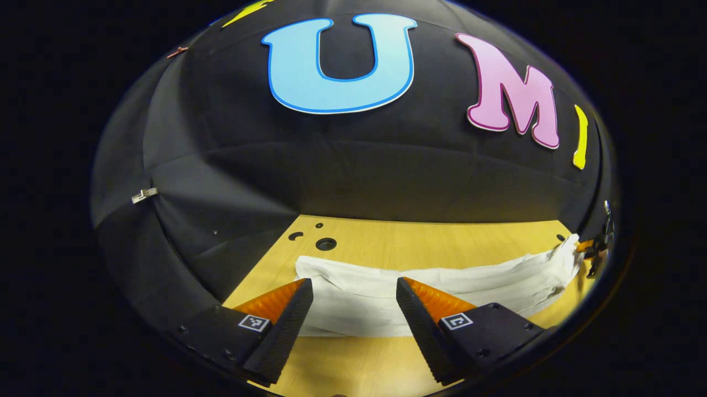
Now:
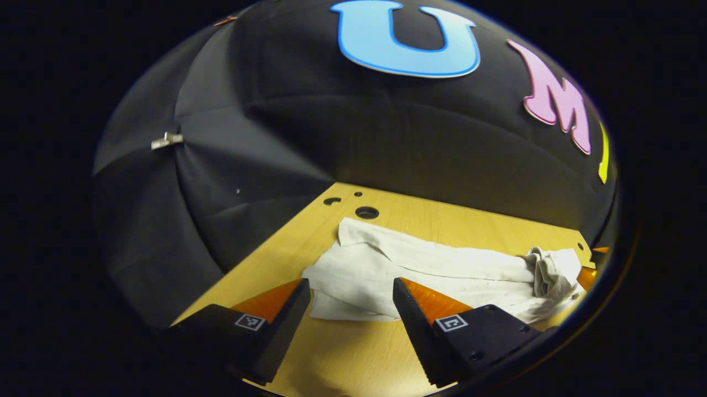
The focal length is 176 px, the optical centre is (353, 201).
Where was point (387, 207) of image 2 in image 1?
[344, 236]
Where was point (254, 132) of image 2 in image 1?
[217, 178]
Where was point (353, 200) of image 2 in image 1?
[314, 232]
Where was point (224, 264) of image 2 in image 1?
[219, 294]
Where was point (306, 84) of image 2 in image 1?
[250, 133]
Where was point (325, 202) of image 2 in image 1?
[289, 237]
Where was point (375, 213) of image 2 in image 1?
[334, 243]
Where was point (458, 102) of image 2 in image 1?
[392, 131]
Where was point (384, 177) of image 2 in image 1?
[338, 207]
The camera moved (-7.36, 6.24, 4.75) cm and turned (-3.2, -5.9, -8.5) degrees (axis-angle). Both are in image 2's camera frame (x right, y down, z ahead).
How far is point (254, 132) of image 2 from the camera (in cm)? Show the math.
Same point in image 1: (217, 178)
Lens distortion: too large to triangulate
Estimated depth ≈ 41.5 cm
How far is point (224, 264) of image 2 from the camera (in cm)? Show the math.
Same point in image 1: (219, 294)
Lens distortion: too large to triangulate
Estimated depth ≈ 49.2 cm
